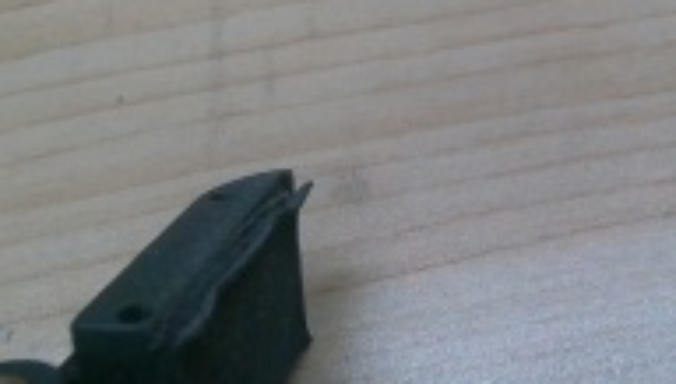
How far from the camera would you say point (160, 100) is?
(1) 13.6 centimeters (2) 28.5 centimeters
1
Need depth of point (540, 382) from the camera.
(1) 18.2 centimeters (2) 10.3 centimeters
2
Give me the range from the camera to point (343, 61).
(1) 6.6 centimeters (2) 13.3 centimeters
2
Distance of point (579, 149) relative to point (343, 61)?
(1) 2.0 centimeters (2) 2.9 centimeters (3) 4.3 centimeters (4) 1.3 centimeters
3
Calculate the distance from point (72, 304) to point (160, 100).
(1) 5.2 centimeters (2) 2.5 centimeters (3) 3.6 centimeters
3
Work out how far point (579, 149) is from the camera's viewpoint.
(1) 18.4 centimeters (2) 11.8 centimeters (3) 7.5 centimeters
2
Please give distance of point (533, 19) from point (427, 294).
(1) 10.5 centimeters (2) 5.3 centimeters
2
